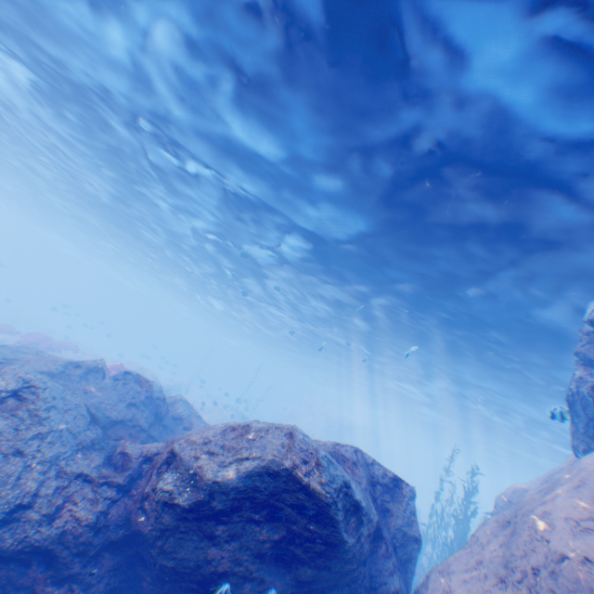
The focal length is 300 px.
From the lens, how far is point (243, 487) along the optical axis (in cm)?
559

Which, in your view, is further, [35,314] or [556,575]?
[35,314]

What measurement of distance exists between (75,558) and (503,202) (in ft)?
40.2

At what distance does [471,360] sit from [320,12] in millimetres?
17352

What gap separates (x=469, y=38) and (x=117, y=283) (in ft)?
278

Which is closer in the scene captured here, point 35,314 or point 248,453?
point 248,453

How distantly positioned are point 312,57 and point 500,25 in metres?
3.77

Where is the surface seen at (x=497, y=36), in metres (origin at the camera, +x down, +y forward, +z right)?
(-4.57, 5.22, 3.53)

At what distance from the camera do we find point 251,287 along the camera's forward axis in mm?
24766

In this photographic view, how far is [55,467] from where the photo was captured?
6.16 meters

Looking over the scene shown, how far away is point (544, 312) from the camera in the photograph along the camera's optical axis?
1075 centimetres

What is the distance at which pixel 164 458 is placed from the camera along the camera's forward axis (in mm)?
6336

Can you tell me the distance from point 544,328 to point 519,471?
40.9 meters

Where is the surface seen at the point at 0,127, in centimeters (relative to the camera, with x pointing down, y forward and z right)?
(-1146, 2009, -2006)

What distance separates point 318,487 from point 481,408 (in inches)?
963

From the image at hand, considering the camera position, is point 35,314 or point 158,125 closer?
point 158,125

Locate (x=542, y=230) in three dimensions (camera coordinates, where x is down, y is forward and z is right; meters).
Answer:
(-1.79, 8.02, 6.63)

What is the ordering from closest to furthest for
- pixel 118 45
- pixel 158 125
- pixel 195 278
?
pixel 118 45, pixel 158 125, pixel 195 278

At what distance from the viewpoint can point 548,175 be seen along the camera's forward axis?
6770 mm

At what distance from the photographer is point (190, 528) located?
5.48 metres

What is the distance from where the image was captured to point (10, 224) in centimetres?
7156

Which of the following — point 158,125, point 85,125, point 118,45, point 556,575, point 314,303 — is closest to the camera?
point 556,575

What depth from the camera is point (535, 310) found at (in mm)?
10867
